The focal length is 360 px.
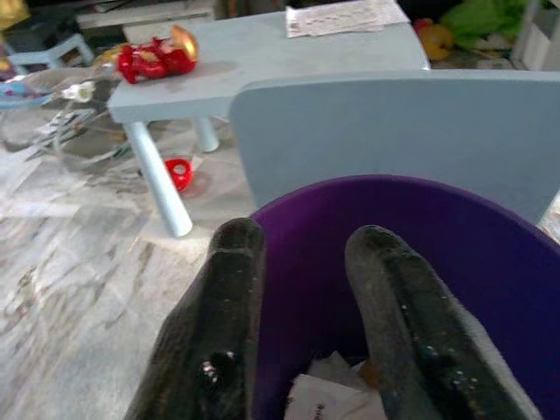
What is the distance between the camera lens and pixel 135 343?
90.3 centimetres

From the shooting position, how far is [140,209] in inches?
49.09

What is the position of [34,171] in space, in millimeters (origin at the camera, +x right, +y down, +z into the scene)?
(-1050, -150, 1512)

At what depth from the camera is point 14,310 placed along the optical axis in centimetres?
103.2

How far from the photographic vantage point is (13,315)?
1020 millimetres

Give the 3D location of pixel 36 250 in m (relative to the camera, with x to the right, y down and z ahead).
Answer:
(-0.820, 0.145, 1.189)

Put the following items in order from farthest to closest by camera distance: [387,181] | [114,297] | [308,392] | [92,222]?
[92,222], [114,297], [308,392], [387,181]

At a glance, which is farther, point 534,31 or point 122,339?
point 534,31

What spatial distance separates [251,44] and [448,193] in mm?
808

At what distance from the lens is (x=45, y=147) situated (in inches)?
64.05

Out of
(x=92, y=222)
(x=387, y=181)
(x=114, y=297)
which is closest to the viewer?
(x=387, y=181)

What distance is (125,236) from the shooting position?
1.170 metres

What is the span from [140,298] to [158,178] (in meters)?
0.341

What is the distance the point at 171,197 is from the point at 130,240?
0.257m

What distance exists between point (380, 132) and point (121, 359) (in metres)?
0.839

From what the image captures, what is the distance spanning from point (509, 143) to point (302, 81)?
224mm

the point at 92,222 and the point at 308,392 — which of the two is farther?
the point at 92,222

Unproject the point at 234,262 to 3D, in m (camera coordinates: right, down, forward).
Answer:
(-0.010, 0.011, 0.073)

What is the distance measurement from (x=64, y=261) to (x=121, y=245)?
0.606ft

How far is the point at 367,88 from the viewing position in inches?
14.30

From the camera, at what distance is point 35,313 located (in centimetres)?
101.2

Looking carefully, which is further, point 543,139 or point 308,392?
point 308,392

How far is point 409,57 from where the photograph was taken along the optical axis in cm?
79.2
